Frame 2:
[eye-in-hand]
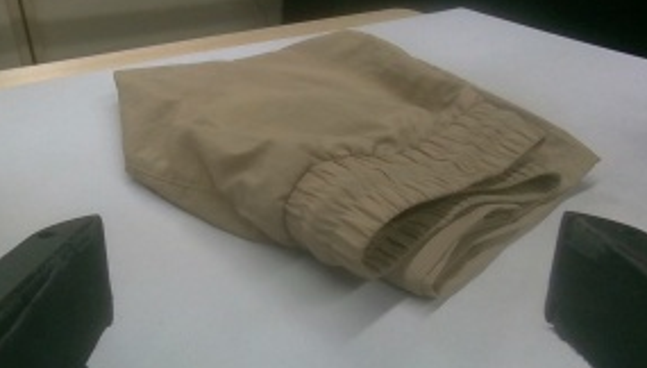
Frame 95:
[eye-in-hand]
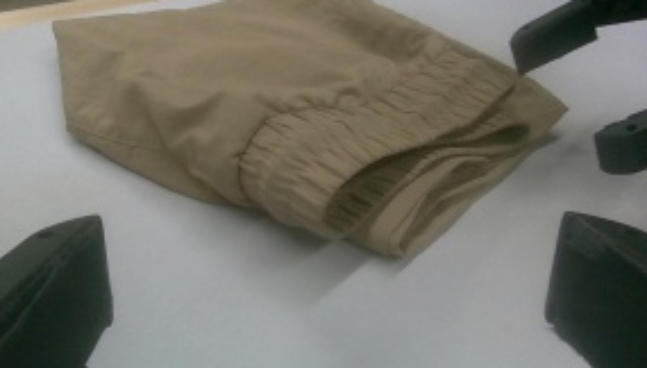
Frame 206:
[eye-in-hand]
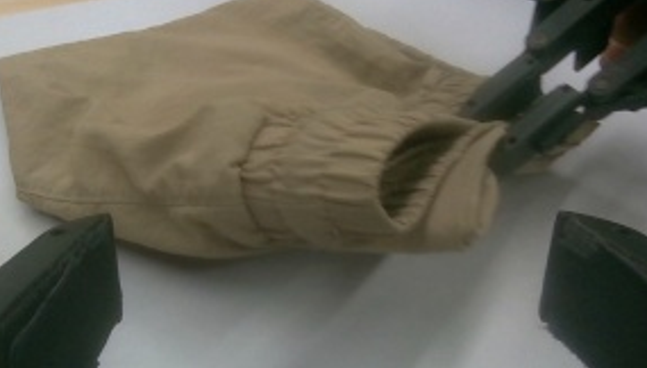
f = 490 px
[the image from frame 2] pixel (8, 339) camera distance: 2.3 in.
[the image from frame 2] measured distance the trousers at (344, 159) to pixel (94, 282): 6.5 in.
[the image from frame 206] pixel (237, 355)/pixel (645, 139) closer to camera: Pixel (237, 355).
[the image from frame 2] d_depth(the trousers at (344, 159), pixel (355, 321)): 1.3 in.
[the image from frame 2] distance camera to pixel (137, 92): 12.7 in.
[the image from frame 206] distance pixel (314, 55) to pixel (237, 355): 8.0 in.
